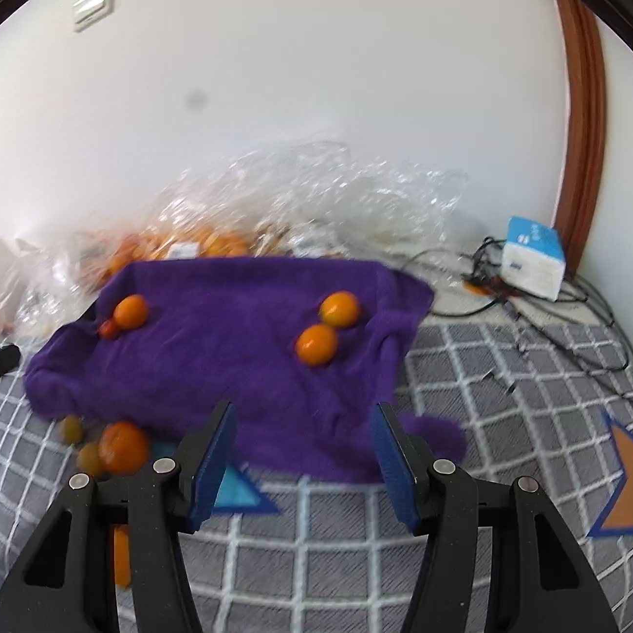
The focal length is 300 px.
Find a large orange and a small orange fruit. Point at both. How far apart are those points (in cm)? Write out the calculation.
Large orange: pixel (124, 449), depth ≈ 17.0 cm
Small orange fruit: pixel (316, 344), depth ≈ 23.1 cm
Gap in the image plane ≈ 15.3 cm
Depth gap = 23.1 - 17.0 = 6.1 cm
Straight-line distance = √(gap in the image plane² + depth gap²) = √(15.3² + 6.1²) = 16.5 cm
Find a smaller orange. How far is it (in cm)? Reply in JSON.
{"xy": [130, 313], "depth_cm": 28.6}
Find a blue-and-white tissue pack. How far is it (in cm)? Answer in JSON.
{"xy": [533, 255], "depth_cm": 27.7}
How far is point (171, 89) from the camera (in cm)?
30.9
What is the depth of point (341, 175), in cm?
34.6
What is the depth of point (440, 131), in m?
0.33
